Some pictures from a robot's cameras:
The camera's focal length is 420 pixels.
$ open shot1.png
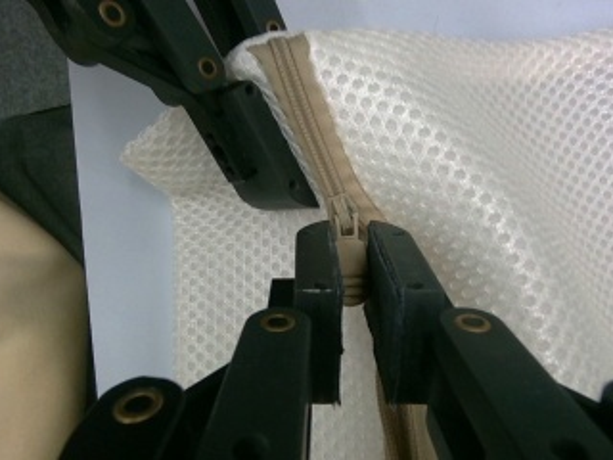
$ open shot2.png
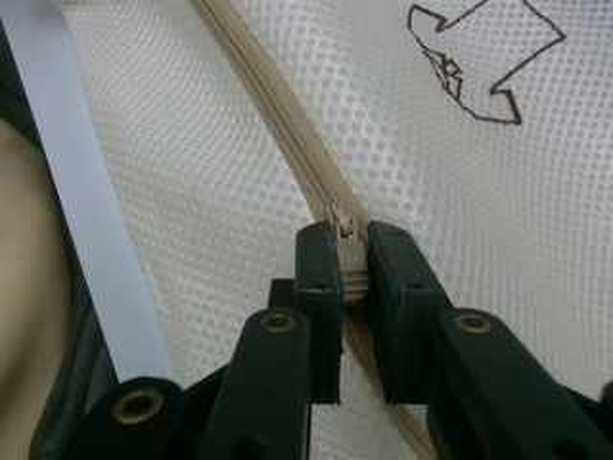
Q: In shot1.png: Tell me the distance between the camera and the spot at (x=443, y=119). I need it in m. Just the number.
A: 0.099
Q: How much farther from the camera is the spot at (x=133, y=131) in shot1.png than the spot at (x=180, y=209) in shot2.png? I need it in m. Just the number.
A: 0.032
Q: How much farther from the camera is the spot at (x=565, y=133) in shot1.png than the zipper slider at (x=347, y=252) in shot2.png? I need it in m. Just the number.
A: 0.056
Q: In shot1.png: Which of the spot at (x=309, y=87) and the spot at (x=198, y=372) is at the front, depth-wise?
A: spot at (x=309, y=87)
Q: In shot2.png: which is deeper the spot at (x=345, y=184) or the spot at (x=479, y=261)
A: spot at (x=479, y=261)
